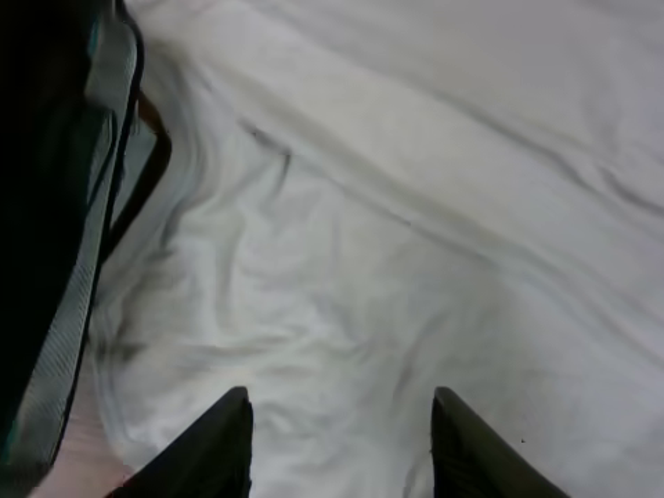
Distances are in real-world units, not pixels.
The estimated distance from point (274, 58) to point (450, 47) is five inches.
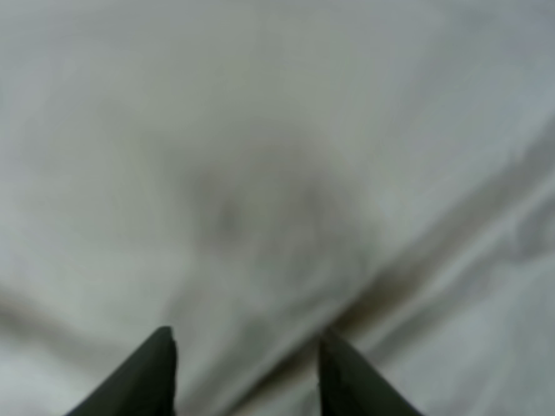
The estimated distance from point (481, 241) to point (96, 144) is nine inches.
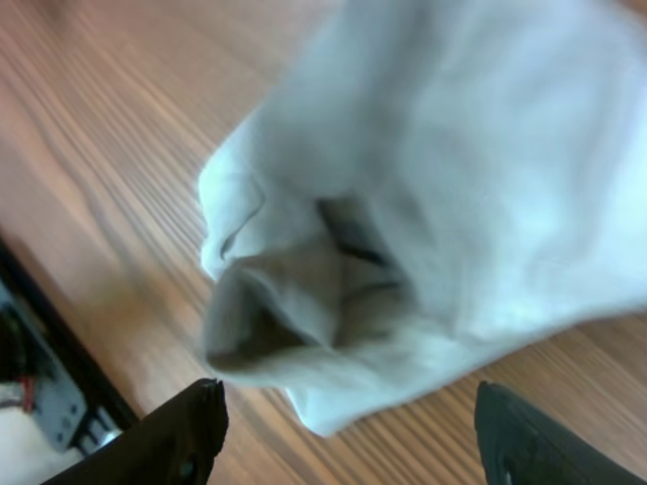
The estimated distance from point (522, 371) to point (506, 166) is four inches.
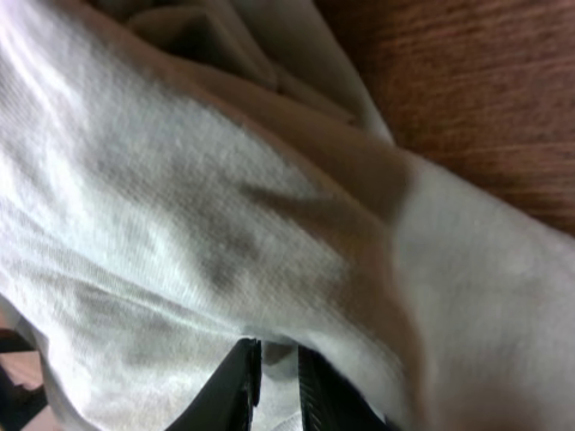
The estimated distance from point (7, 149) to point (528, 217) is five inches.
